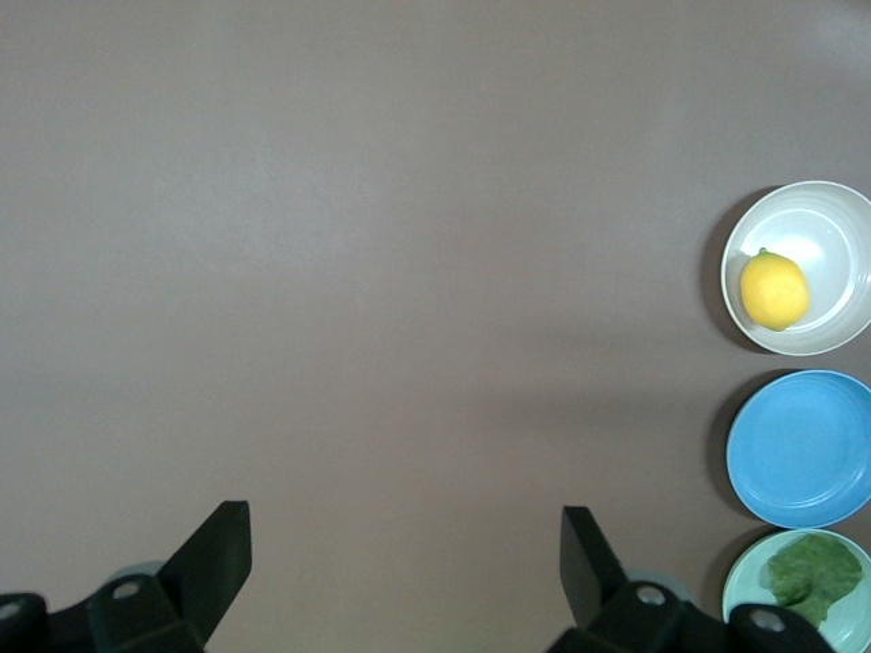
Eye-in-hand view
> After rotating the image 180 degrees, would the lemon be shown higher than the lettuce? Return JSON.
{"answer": "no"}
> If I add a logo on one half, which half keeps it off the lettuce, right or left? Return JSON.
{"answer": "left"}
